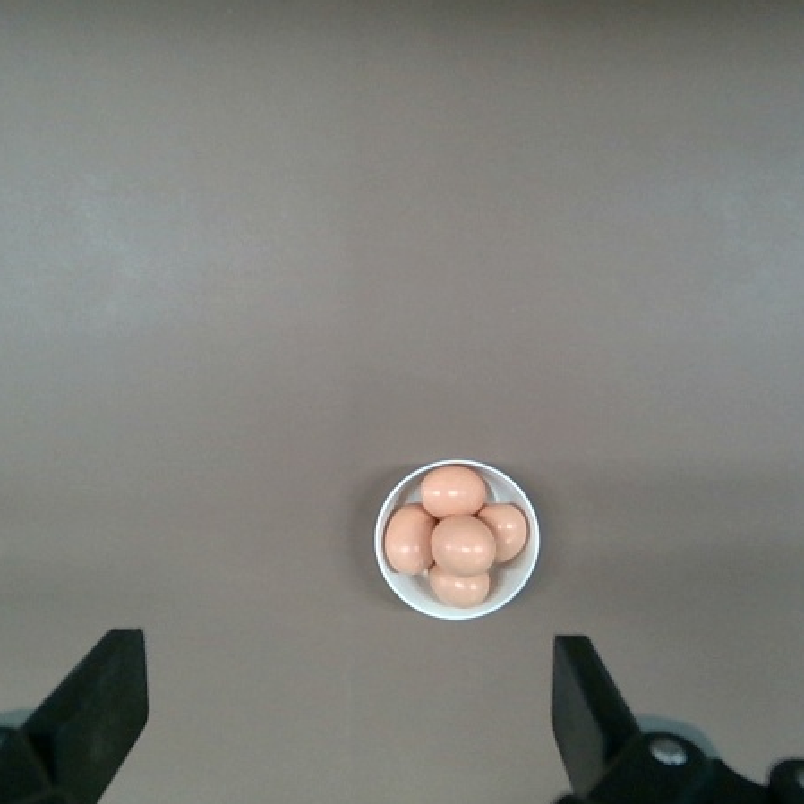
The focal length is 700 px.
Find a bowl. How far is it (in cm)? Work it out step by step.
Position in the image: (511, 573)
Endpoints: (375, 539), (539, 539)
Span in the image = 539 - 375 = 164 px
Physical span ≈ 12.2 cm
Distance = focal length * physical span / span in the image = 700 * 12.2 / 164 = 52.1 cm
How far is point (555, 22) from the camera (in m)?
0.525
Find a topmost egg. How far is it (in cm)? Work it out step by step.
Position in the image: (452, 491)
Endpoints: (421, 492), (486, 492)
Span in the image = 486 - 421 = 65 px
Physical span ≈ 4.7 cm
Distance = focal length * physical span / span in the image = 700 * 4.7 / 65 = 50.6 cm
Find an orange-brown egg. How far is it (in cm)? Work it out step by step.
Position in the image: (507, 520)
Endpoints: (496, 503), (516, 555)
Span in the image = sqrt((516 - 496)^2 + (555 - 503)^2) = 56 px
Physical span ≈ 4.1 cm
Distance = focal length * physical span / span in the image = 700 * 4.1 / 56 = 51.2 cm
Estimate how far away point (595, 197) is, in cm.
53.5
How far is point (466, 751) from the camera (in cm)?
56.9
